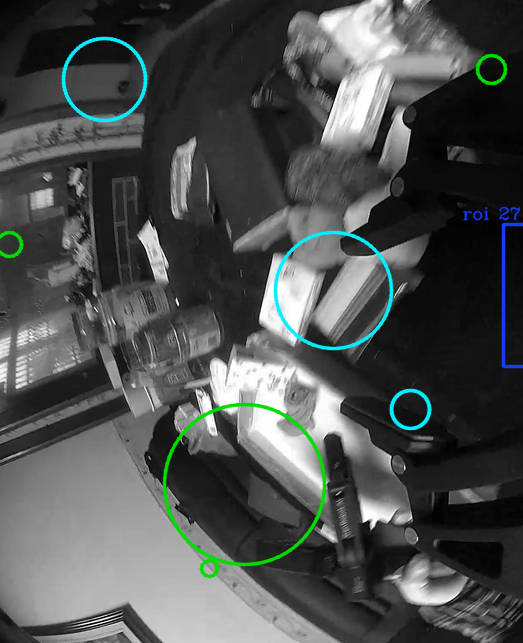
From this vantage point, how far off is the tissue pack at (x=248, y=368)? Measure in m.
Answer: The camera is 0.299 meters from the tissue pack at (x=248, y=368).
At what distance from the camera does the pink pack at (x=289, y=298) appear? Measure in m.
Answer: Roughly 0.256 meters.
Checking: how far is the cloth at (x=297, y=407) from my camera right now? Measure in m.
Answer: I'd estimate 0.295 meters.
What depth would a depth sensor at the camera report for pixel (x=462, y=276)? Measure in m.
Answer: The camera is 0.148 meters from pixel (x=462, y=276).
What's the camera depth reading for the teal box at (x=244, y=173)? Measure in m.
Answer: Roughly 0.216 meters.
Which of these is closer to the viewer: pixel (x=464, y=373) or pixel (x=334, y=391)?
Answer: Going with pixel (x=464, y=373).
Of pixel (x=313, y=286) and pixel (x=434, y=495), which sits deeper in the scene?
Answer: Pixel (x=313, y=286) is deeper.
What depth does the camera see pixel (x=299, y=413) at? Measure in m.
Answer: Maybe 0.298 meters.
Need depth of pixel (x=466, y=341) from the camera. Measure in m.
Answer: Looks like 0.156 meters.
